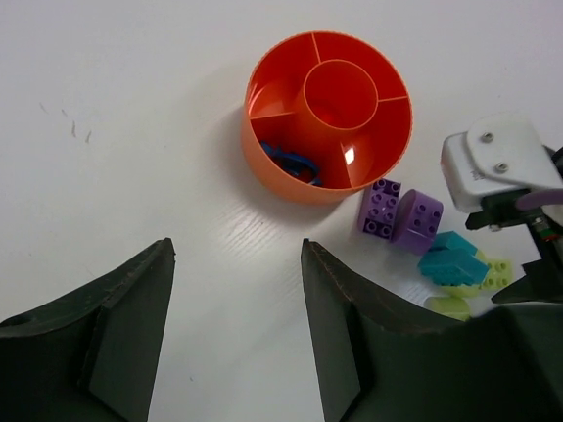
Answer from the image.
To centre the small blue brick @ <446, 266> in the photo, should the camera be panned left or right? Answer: right
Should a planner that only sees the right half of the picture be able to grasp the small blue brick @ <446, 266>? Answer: yes
